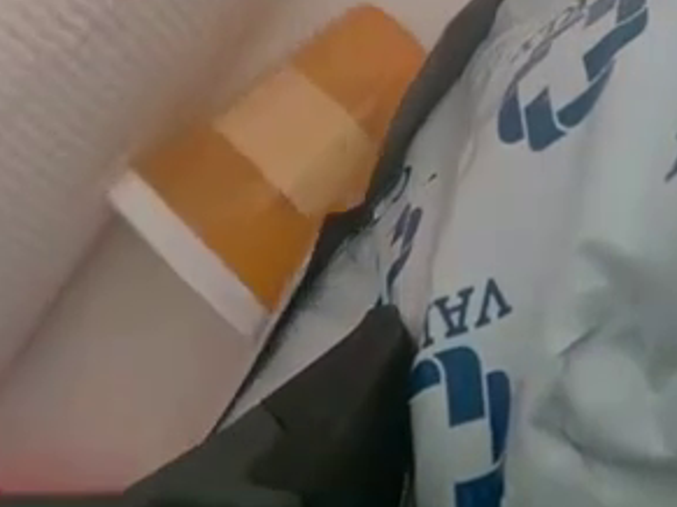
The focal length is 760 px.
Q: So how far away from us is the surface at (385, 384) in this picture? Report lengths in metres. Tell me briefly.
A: The surface at (385, 384) appears at a camera distance of 0.089 m.
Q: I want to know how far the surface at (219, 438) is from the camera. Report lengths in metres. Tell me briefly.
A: The surface at (219, 438) has a depth from the camera of 0.076 m.
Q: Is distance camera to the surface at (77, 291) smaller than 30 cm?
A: Yes
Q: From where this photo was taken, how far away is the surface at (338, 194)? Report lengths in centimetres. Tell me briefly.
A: From the viewpoint of this photo, the surface at (338, 194) is 16.9 cm away.
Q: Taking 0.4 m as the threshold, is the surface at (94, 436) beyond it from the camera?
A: No
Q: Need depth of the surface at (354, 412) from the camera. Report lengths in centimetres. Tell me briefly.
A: The depth of the surface at (354, 412) is 7.9 cm.
